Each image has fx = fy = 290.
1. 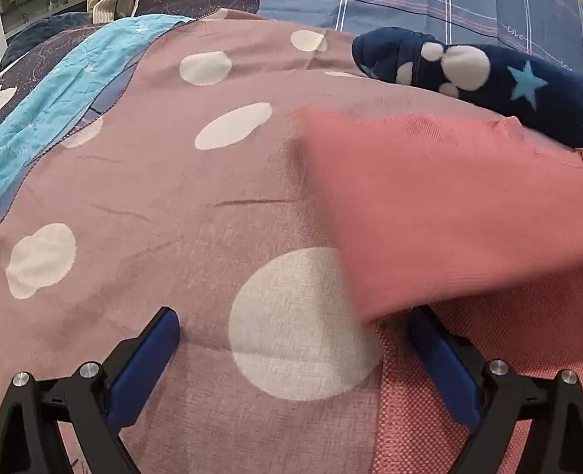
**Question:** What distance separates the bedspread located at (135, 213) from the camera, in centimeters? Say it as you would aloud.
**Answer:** Seventeen centimetres.

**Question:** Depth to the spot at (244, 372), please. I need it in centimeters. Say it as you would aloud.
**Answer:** Ten centimetres.

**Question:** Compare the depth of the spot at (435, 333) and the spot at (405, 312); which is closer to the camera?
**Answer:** The spot at (435, 333).

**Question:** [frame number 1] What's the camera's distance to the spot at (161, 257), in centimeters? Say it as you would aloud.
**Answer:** Fourteen centimetres.

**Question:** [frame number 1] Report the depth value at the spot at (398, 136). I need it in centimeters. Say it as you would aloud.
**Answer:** Eighteen centimetres.

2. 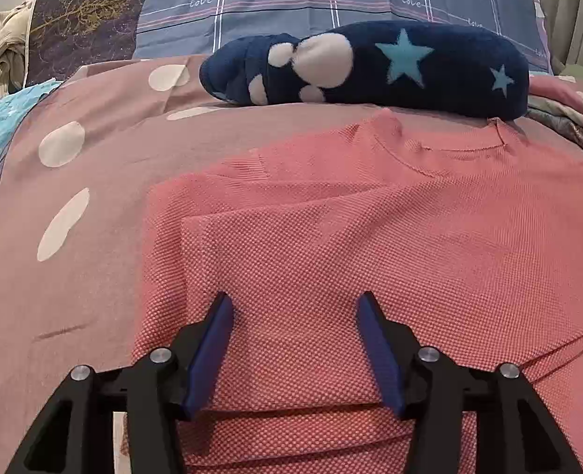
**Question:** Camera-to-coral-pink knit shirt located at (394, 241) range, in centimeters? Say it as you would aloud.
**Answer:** Thirteen centimetres.

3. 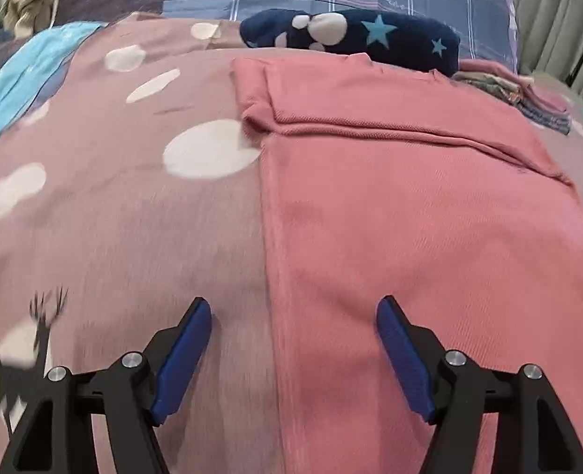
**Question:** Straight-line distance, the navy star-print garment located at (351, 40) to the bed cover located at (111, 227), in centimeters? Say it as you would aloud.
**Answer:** Forty-one centimetres.

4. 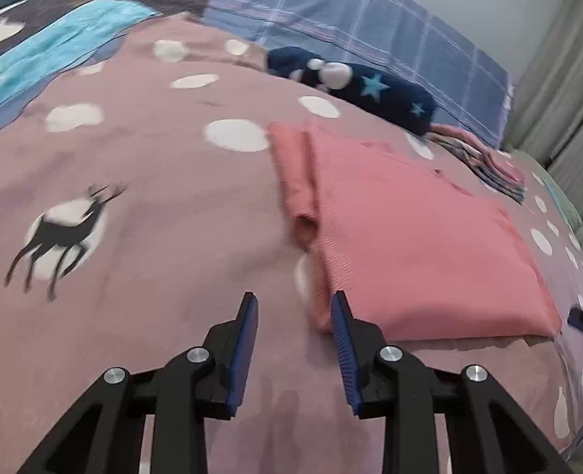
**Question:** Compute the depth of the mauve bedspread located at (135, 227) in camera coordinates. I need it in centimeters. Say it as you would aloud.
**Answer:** Seventeen centimetres.

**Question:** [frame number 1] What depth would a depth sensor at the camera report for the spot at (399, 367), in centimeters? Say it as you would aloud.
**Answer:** Ten centimetres.

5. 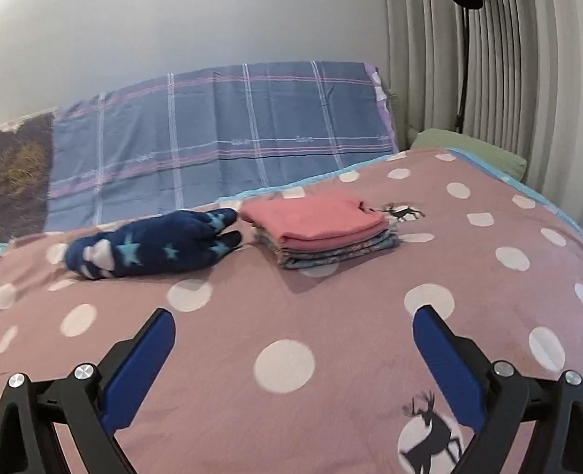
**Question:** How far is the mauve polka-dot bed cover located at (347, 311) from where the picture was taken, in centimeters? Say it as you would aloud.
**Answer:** Thirty-six centimetres.

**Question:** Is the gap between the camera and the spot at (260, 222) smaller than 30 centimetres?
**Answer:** No.

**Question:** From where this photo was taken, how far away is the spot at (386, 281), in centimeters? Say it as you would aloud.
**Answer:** Forty centimetres.

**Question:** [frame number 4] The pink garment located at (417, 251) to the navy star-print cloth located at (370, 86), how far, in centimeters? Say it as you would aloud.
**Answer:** Forty centimetres.

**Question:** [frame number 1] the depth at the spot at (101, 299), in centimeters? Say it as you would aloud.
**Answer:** Thirteen centimetres.

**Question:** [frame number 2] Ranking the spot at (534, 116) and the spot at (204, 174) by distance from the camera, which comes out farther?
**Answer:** The spot at (534, 116).

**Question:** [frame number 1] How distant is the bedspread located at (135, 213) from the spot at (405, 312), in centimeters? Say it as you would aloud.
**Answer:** Sixteen centimetres.

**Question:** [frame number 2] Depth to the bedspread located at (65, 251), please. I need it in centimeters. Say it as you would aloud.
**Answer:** Fifteen centimetres.

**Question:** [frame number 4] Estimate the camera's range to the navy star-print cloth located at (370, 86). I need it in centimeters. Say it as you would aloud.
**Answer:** Forty-eight centimetres.

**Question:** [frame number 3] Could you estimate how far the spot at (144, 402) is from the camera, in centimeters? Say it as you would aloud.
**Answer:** Six centimetres.

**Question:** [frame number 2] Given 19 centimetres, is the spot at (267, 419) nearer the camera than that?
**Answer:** Yes.

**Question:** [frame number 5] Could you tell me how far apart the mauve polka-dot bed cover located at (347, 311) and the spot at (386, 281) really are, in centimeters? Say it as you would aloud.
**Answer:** Eight centimetres.

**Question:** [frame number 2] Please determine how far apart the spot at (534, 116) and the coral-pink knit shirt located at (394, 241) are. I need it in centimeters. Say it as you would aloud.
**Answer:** Thirty-seven centimetres.

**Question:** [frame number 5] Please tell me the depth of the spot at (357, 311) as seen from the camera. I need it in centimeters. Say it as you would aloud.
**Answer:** Thirty-six centimetres.

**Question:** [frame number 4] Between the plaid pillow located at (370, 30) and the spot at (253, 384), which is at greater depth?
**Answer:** The plaid pillow located at (370, 30).

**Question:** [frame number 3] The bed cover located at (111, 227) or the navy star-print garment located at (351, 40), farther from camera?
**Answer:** The navy star-print garment.

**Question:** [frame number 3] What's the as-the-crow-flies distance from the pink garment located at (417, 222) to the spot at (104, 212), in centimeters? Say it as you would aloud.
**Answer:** Eighteen centimetres.

